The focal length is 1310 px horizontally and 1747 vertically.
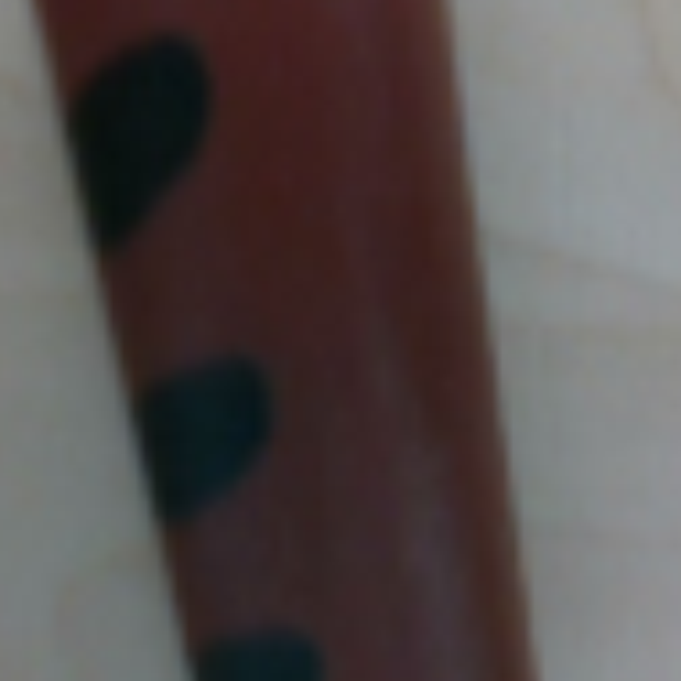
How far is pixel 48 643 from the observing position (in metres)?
0.080

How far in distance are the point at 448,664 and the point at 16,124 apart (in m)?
0.032

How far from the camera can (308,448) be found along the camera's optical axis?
0.058 meters

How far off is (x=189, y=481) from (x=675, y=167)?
0.028 m

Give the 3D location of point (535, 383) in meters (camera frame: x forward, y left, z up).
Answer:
(0.072, -0.011, -0.002)

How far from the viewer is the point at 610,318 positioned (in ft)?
0.235

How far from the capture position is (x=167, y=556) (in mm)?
63

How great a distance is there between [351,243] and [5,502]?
3.1 cm

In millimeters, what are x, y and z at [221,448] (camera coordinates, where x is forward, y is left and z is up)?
(59, 5, -4)

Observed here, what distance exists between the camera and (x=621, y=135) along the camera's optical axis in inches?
2.73

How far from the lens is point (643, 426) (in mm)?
73

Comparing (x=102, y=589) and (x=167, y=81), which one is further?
(x=102, y=589)

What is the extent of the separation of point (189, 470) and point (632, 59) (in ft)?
0.090

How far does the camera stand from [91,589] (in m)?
0.079

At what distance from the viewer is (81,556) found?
78mm

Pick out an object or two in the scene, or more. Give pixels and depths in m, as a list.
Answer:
- dark red-brown sausage [275,426]: 0.058 m

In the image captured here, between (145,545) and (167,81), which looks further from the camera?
(145,545)
